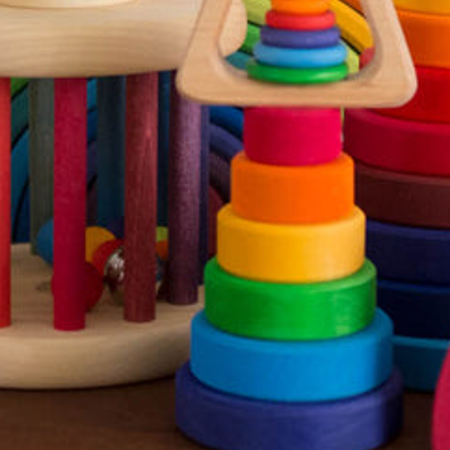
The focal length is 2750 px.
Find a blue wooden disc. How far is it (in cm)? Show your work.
Pixel: (287, 421)
Opposite edges: (175, 417), (400, 424)
Size in pixels = sqrt((400 - 175)**2 + (424 - 417)**2) = 225 px
True size ~ 10.1 cm
Distance = focal length * true size / size in pixels = 2750 * 10.1 / 225 = 123.4 cm
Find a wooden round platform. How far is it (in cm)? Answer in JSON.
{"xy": [39, 34], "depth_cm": 130.9}
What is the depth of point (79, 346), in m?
1.316
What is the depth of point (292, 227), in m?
1.243
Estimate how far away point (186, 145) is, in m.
1.361
